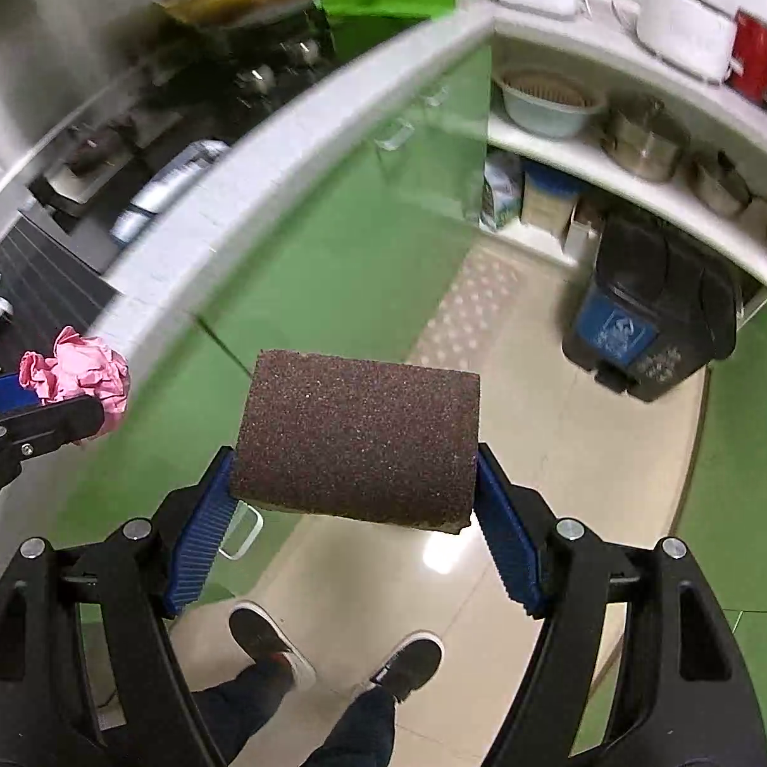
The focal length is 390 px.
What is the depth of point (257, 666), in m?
0.649
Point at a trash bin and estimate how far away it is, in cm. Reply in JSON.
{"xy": [655, 315], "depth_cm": 62.9}
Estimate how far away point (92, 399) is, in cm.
13.3
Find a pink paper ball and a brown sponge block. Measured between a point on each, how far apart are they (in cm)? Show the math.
Pink paper ball: pixel (82, 375), depth ≈ 13.4 cm
Brown sponge block: pixel (361, 442), depth ≈ 10.6 cm
Offset across the image ≈ 11.5 cm
Depth offset = 13.4 - 10.6 = 2.8 cm
Distance = sqrt(offset across the image^2 + depth offset^2) = sqrt(11.5^2 + 2.8^2) = 11.8 cm
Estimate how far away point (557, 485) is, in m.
0.847
